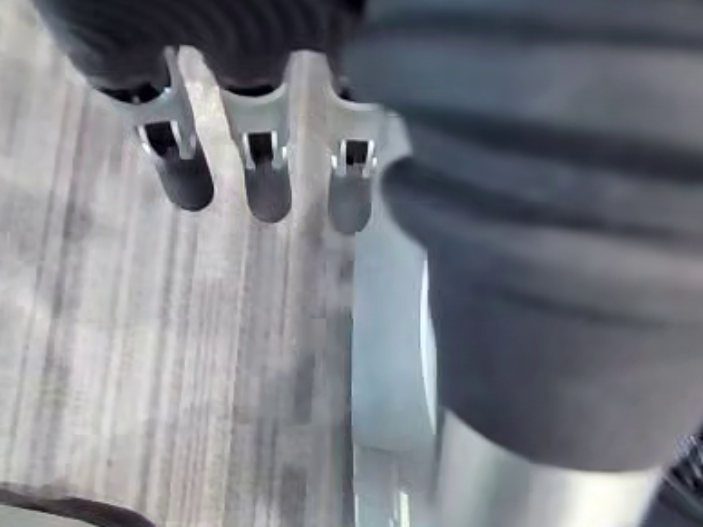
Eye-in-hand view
In this photo, of the spot at (x=189, y=162) and the spot at (x=263, y=401), the more distant one is the spot at (x=263, y=401).
Looking at the spot at (x=490, y=373) and the spot at (x=31, y=49), the camera sits closer to the spot at (x=490, y=373).
The straight-line distance between the spot at (x=209, y=364) and the spot at (x=490, y=373) is 55.6 centimeters.
